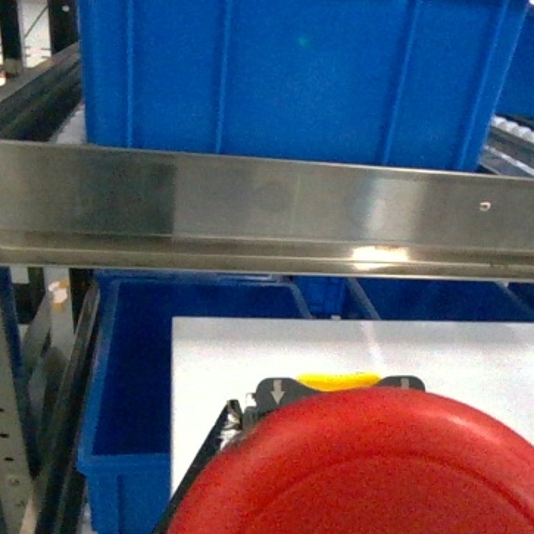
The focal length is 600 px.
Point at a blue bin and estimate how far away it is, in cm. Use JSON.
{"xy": [241, 44], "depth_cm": 41.8}
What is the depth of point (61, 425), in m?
0.906
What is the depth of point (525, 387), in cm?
55.7
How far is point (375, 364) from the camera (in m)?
0.544
